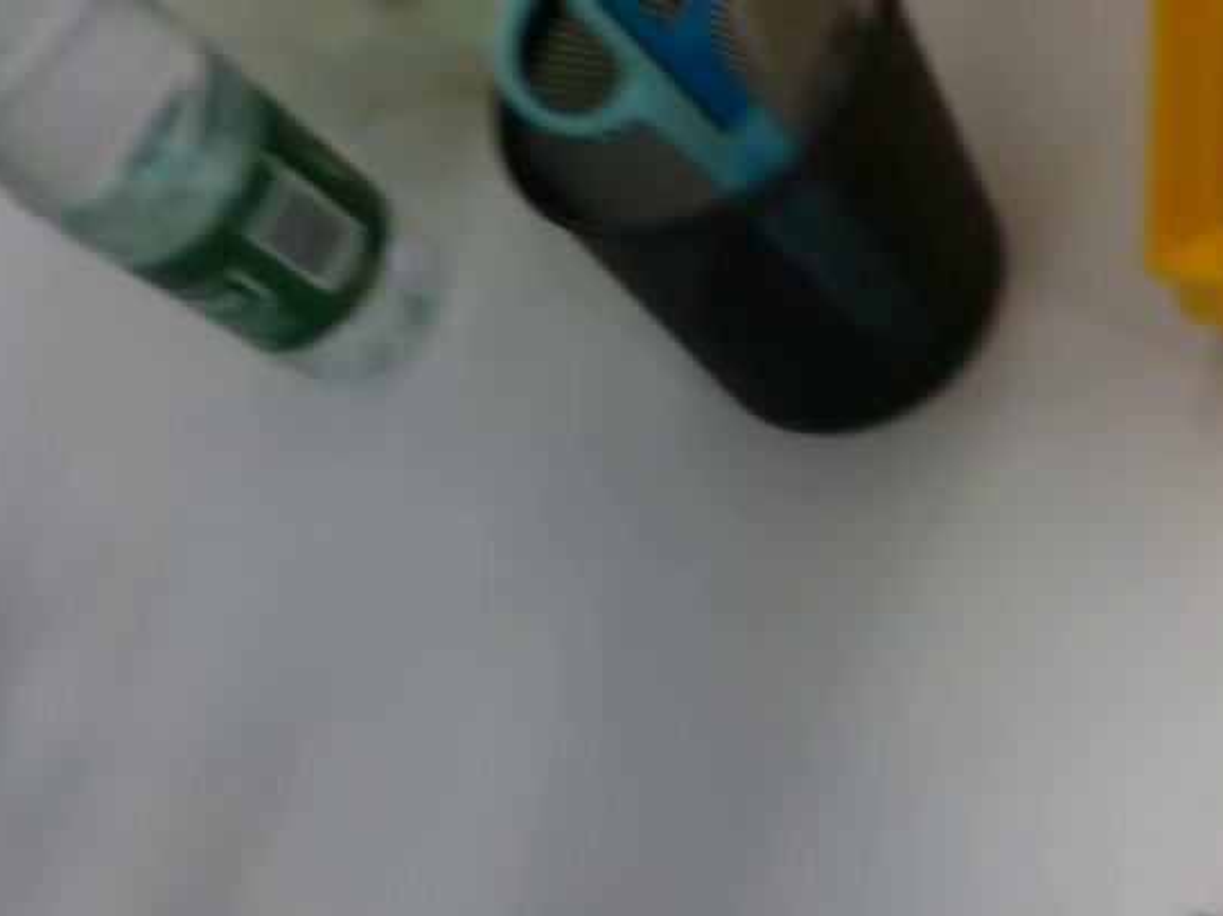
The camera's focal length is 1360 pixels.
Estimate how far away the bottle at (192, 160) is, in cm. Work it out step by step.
True size ~ 5.8 cm
Edge pixels: (114, 262), (254, 82)
Apparent size = sqrt((254 - 114)**2 + (262 - 82)**2) = 228 px
Distance from the camera = focal length * true size / apparent size = 1360 * 5.8 / 228 = 34.6 cm
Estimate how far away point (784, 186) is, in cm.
25.4
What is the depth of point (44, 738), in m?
0.428
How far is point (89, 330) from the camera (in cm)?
48.5
